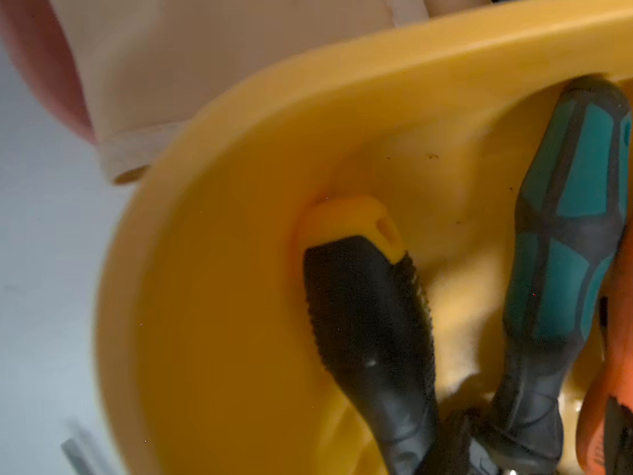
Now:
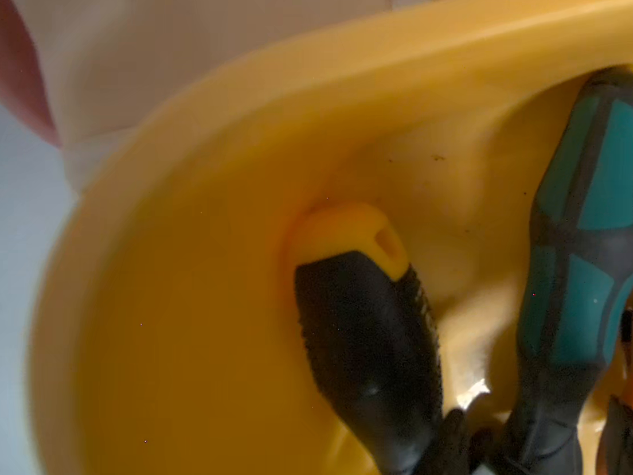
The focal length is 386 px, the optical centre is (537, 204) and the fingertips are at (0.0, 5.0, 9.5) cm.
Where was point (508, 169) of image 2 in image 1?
[496, 166]
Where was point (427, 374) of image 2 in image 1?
[421, 350]
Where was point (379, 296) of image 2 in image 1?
[379, 276]
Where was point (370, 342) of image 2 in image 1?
[370, 318]
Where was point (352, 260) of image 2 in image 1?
[355, 243]
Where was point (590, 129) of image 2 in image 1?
[568, 130]
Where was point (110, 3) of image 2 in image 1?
[143, 14]
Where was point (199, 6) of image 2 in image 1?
[222, 18]
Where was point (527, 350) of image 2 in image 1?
[513, 327]
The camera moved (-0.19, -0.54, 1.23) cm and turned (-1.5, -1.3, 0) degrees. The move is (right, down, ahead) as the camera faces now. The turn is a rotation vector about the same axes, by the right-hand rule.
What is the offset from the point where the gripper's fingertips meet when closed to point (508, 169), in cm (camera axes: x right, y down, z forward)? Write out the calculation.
Match in image 1: (496, 166)
Lens distortion: small
Without the rotation = (496, 166) rotated by (1.5, 1.3, 0) degrees = (505, 156)
Shift in y = 156 - 169 = -13 px
Pixels from centre = 156 - 204 = -48 px
Depth = (focal length * move down - pixels from centre * move ahead) / shift = (386 * (-0.54) - (-48) * 1.23) / (-13) = (-208.44 - (-59.04)) / (-13) = -149.4 / (-13) = 11.5 cm
Right of the camera = (x - centre x) * depth / focal length = (508 - 537) * 11.5 / 386 = -0.9 cm
Down from the camera = (y - centre y) * depth / focal length = (169 - 204) * 11.5 / 386 = -1.0 cm
Offset = (right, down, depth) - fingertips = (-0.9, -1.0, 11.5) - (0.0, 5.0, 9.5) = (-0.9, -6.0, 2.0) cm
Is that point where the fingertips would close? no
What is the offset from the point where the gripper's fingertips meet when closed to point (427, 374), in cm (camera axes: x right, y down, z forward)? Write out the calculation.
Match in image 1: (421, 350)
Lens distortion: small
Without the rotation = (421, 350) rotated by (1.5, 1.3, 0) degrees = (432, 338)
Shift in y = 338 - 374 = -36 px
Pixels from centre = 338 - 204 = 134 px
Depth = (focal length * move down - pixels from centre * move ahead) / shift = (386 * (-0.54) - 134 * 1.23) / (-36) = (-208.44 - 164.82) / (-36) = -373.26 / (-36) = 10.4 cm
Right of the camera ≈ -3.0 cm
Down from the camera ≈ 4.3 cm
Offset = (right, down, depth) - fingertips = (-3.0, 4.3, 10.4) - (0.0, 5.0, 9.5) = (-3.0, -0.7, 0.9) cm
Is that point where the fingertips would close? maybe
